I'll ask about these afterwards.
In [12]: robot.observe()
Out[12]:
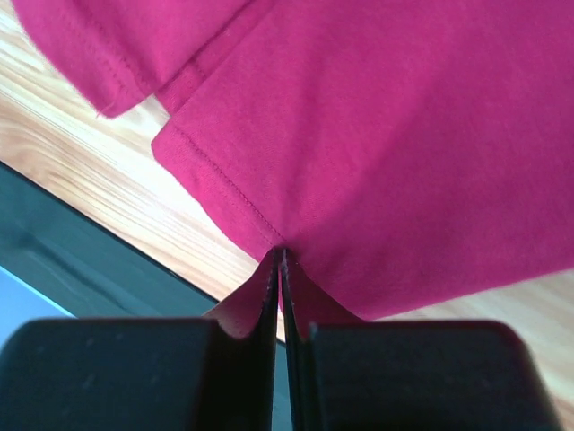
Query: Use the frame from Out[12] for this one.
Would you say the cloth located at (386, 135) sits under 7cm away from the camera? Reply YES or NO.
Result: NO
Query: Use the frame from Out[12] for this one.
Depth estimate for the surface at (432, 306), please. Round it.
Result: around 13cm
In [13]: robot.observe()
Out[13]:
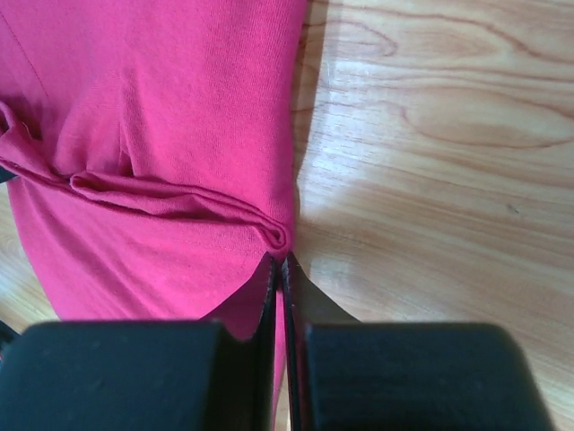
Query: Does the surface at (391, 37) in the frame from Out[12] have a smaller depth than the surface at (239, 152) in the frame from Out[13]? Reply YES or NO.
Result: YES
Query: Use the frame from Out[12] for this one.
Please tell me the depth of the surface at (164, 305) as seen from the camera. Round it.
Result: around 21cm
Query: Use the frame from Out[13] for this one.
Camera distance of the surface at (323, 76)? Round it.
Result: around 11cm
